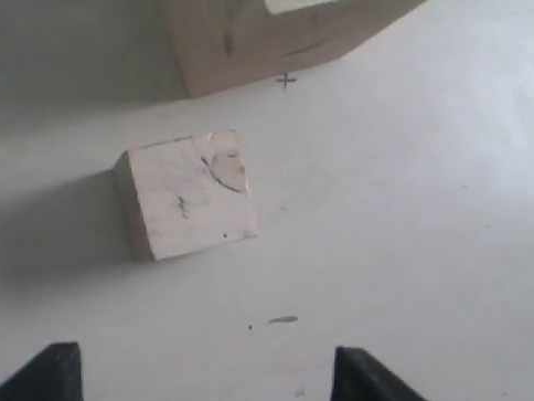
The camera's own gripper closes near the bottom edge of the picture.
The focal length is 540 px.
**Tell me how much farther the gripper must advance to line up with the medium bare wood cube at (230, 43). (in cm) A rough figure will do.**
9 cm

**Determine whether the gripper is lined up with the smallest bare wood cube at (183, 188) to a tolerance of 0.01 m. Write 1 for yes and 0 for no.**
0

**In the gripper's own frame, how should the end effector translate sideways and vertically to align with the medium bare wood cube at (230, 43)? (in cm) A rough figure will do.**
1 cm to the right and 7 cm up

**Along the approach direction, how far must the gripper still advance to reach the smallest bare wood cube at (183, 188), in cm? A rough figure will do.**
8 cm

